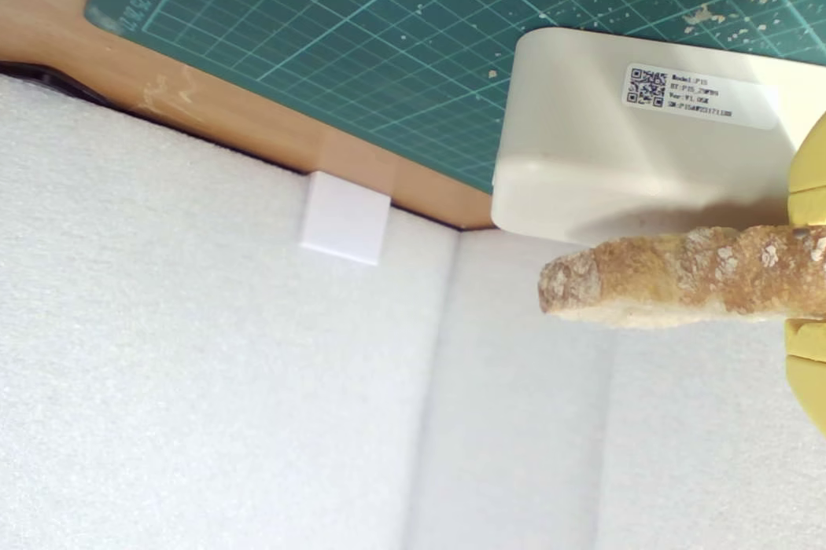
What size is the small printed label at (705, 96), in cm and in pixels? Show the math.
Physical size ≈ 6.2 cm
Opposite edges: (624, 83), (776, 109)
Apparent size = √((776 - 624)² + (109 - 83)²) = 154 px
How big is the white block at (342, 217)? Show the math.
Physical size ≈ 7.9 cm
Opposite edges: (306, 208), (384, 228)
Apparent size = √((384 - 306)² + (228 - 208)²) = 81 px
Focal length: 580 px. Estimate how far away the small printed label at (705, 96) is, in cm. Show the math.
Depth = focal length × physical size / apparent size = 580 × 6.2 / 154 = 23.4 cm
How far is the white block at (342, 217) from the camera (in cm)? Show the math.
Depth = focal length × physical size / apparent size = 580 × 7.9 / 81 = 56.6 cm
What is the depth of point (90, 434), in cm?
43.0
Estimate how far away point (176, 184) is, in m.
0.466
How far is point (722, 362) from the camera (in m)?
0.395
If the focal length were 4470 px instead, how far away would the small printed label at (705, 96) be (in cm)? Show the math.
Depth = focal length × physical size / apparent size = 4470 × 6.2 / 154 = 180.0 cm
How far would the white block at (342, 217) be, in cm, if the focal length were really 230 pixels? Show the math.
Depth = focal length × physical size / apparent size = 230 × 7.9 / 81 = 22.4 cm
